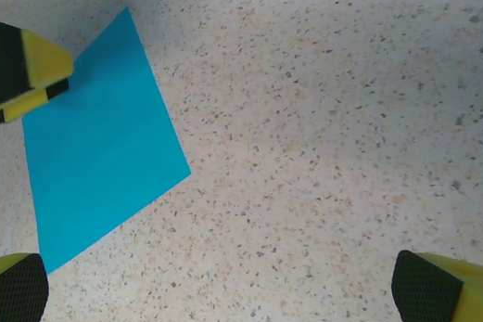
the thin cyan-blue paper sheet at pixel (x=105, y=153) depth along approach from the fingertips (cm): 21.4
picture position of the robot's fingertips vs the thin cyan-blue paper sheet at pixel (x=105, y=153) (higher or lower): lower
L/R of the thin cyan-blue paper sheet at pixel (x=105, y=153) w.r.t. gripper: left
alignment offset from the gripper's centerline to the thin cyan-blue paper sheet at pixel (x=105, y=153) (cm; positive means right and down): (-9.9, 8.4)
